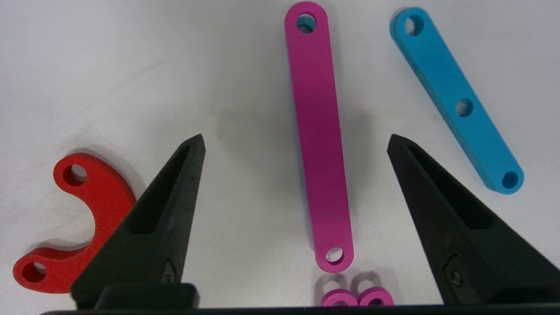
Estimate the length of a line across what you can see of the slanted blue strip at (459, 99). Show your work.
Physical span ≈ 2.0 cm
Opposite edges: (440, 112), (474, 91)
Apparent span = √((474 − 440)² + (112 − 91)²) = 40 px
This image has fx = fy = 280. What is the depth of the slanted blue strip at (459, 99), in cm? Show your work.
Distance from the camera = focal length × physical span / apparent span = 280 × 2.0 / 40 = 14.0 cm
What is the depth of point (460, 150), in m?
0.16
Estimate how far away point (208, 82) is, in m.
0.14
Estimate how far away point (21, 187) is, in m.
0.13
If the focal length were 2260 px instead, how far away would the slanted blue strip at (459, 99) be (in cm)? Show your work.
Distance from the camera = focal length × physical span / apparent span = 2260 × 2.0 / 40 = 113.0 cm
